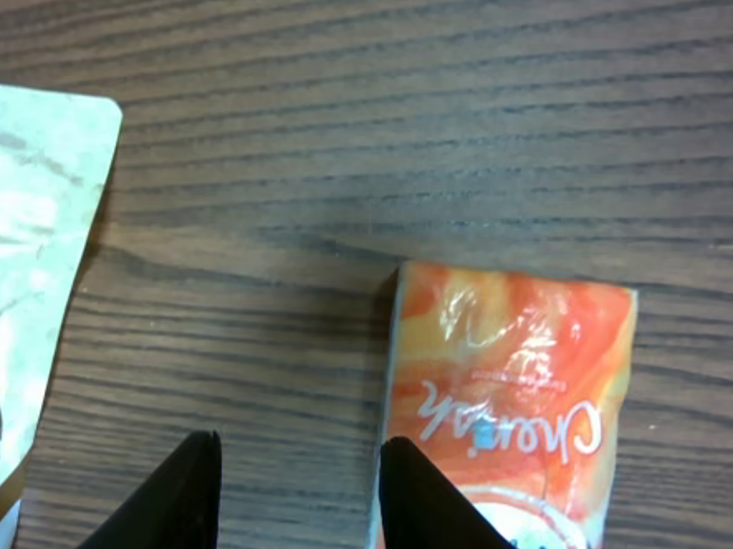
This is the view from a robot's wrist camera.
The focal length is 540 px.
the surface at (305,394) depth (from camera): 5.9 inches.
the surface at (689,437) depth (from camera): 5.9 inches.
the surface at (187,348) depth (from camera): 6.0 inches.
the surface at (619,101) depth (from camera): 5.9 inches.
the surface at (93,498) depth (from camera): 6.0 inches.
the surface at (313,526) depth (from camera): 5.9 inches.
